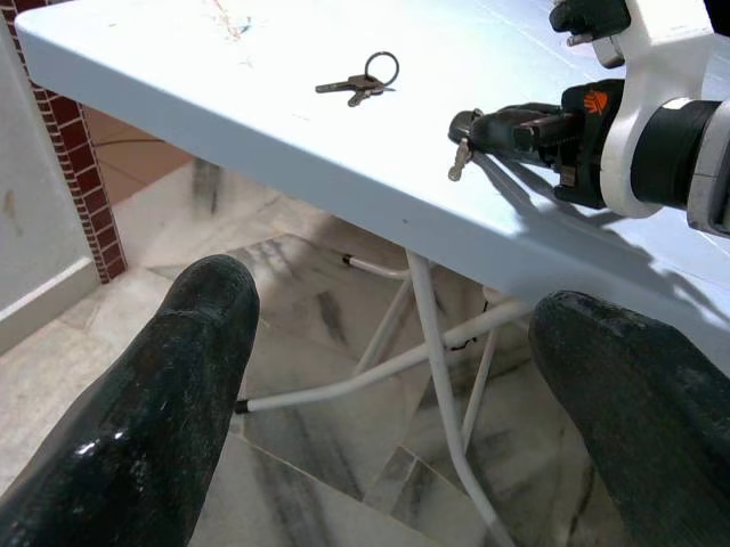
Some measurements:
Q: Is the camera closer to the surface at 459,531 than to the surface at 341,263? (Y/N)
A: Y
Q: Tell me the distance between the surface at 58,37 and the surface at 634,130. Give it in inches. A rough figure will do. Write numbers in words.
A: fourteen inches
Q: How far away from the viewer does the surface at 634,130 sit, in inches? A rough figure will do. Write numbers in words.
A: eight inches
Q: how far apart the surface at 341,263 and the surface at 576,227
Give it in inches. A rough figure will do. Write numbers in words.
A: thirty-eight inches
